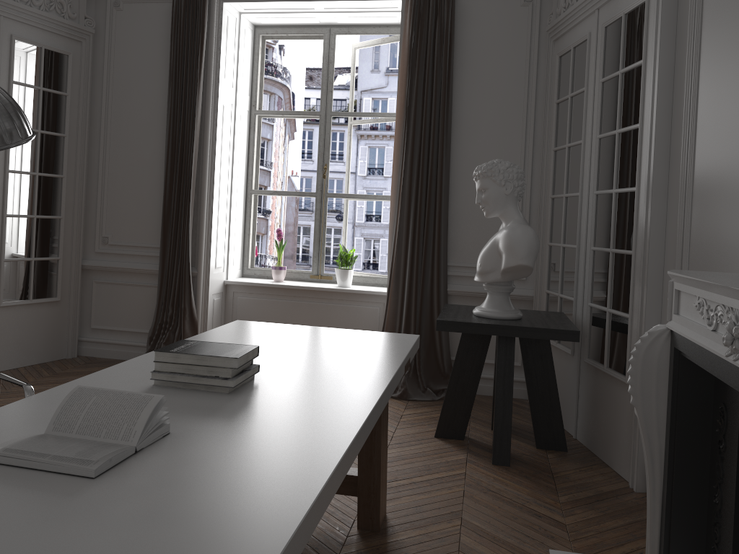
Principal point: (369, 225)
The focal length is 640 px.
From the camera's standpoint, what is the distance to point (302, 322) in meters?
5.47

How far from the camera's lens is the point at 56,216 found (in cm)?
515

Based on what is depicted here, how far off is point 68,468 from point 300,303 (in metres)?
4.25

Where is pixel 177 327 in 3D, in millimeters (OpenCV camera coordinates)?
(-1561, 827, 5176)

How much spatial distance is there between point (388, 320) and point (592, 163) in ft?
6.28

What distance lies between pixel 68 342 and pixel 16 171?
4.81ft

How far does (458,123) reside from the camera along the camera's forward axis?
4888mm

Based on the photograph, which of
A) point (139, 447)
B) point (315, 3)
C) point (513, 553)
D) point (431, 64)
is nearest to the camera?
point (139, 447)

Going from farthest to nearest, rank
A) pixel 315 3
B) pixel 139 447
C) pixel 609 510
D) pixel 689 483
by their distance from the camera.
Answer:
pixel 315 3
pixel 609 510
pixel 689 483
pixel 139 447

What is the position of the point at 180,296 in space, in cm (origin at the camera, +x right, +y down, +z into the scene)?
(-152, 57, 513)

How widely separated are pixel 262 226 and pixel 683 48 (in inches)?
253

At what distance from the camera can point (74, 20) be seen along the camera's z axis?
205 inches

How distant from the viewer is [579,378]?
3.89 metres

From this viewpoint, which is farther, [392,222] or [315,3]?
[315,3]

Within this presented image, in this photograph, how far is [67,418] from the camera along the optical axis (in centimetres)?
141

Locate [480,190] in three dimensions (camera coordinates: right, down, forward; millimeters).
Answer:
(647, -205, 3726)

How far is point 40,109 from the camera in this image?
4.96 m

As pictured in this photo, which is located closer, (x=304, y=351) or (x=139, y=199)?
(x=304, y=351)

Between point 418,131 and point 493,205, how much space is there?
1360 mm

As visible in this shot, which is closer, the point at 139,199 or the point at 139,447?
the point at 139,447

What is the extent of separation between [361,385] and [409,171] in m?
2.96

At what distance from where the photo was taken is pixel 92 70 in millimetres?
5451

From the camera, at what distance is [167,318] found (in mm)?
5188
